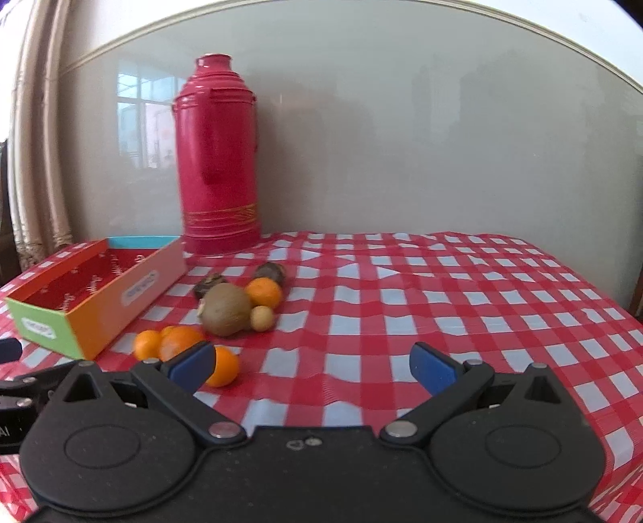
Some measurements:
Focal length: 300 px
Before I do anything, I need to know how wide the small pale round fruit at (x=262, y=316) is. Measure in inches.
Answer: Around 0.9 in, I'd say.
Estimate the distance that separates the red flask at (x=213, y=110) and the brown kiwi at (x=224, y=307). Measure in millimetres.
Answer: Roughly 313 mm in a straight line.
